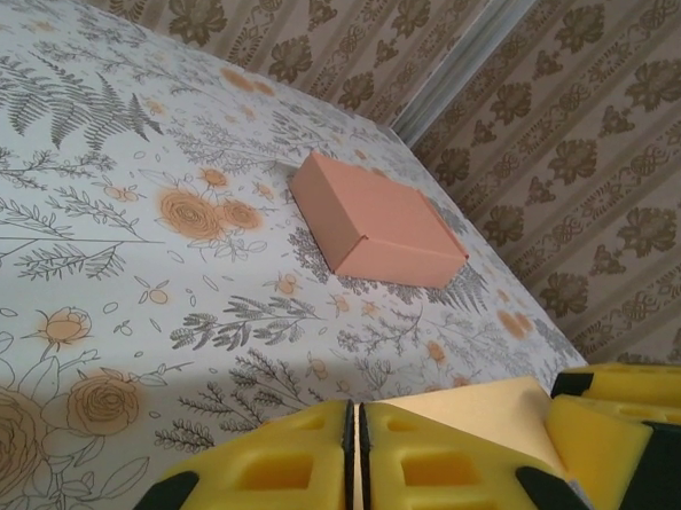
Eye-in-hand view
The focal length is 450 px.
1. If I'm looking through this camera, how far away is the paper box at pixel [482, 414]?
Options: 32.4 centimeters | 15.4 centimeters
15.4 centimeters
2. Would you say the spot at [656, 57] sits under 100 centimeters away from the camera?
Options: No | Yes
Yes
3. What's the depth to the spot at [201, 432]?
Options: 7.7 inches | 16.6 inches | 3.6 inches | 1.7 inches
7.7 inches
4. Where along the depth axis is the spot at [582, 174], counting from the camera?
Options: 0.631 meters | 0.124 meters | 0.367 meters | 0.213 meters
0.631 meters
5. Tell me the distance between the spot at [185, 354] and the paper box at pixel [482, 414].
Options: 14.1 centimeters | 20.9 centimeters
14.1 centimeters
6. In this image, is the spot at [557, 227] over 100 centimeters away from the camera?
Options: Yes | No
No
